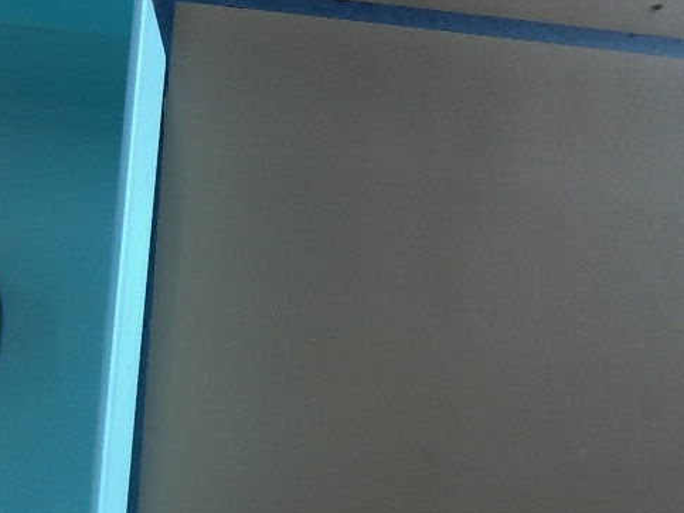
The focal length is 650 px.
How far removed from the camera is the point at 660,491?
0.378m

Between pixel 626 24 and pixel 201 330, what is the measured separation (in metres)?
0.286

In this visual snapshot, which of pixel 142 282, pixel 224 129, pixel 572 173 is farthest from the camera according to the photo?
pixel 572 173

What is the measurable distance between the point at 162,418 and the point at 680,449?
295 mm

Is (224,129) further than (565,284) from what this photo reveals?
No

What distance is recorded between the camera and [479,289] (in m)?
0.364

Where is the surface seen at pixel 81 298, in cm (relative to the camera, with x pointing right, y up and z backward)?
(-13.5, -2.2, -33.7)

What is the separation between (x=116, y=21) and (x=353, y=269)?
0.171 m

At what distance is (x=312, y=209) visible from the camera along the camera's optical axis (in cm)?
35.2

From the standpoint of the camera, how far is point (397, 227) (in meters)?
0.358

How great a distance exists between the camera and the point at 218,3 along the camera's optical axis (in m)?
0.344

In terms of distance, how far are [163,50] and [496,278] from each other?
211mm

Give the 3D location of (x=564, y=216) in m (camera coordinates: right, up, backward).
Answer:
(0.124, 0.022, -0.368)

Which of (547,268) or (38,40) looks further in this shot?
(547,268)

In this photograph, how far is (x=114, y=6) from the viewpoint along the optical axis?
0.985ft

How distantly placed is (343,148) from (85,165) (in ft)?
0.439

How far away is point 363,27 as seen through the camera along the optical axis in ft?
1.156

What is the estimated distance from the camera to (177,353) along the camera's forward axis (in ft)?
1.134

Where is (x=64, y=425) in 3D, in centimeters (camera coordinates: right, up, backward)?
(-14.5, -8.8, -33.6)

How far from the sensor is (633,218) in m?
0.372

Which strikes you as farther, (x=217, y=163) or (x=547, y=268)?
(x=547, y=268)

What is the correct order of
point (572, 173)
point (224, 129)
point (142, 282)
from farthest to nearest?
1. point (572, 173)
2. point (224, 129)
3. point (142, 282)

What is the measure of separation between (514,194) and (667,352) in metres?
0.128
